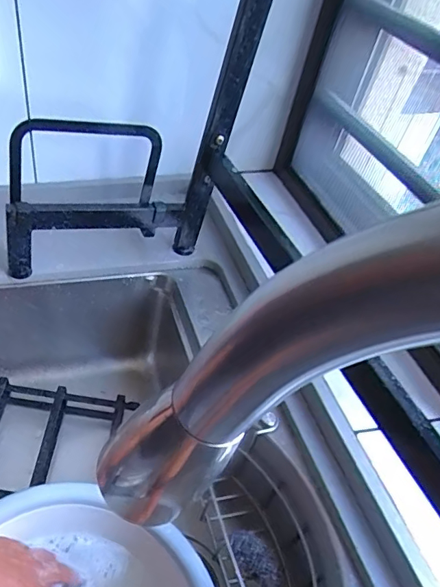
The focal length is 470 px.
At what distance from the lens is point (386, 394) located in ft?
1.197

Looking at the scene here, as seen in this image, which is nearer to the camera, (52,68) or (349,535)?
(349,535)

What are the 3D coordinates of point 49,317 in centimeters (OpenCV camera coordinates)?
(-26.5, 3.8, 67.6)

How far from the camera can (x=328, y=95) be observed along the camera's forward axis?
0.775 m

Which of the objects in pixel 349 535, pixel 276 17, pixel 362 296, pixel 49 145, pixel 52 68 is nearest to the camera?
pixel 362 296

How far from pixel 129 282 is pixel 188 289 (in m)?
0.088

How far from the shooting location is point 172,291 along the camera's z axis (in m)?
0.684

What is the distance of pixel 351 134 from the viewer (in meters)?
0.723

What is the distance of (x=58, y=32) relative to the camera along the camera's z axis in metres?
1.019

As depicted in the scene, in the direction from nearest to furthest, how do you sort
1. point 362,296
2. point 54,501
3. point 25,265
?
point 362,296, point 54,501, point 25,265

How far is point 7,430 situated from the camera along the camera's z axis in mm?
651

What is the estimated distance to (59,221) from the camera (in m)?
0.581

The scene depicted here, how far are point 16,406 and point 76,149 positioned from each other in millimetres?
420

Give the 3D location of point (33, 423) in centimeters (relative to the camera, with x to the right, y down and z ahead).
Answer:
(-29.6, 20.6, 67.5)

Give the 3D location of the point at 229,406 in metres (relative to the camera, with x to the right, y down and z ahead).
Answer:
(0.002, 0.038, 0.155)

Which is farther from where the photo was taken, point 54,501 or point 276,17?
point 276,17

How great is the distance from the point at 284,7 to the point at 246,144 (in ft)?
0.636

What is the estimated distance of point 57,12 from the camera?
99.4cm

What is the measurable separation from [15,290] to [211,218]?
1.005ft

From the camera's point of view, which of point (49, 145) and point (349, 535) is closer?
point (349, 535)

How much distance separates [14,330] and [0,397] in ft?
0.351

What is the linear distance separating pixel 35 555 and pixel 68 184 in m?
0.558

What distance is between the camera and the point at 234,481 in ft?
1.905
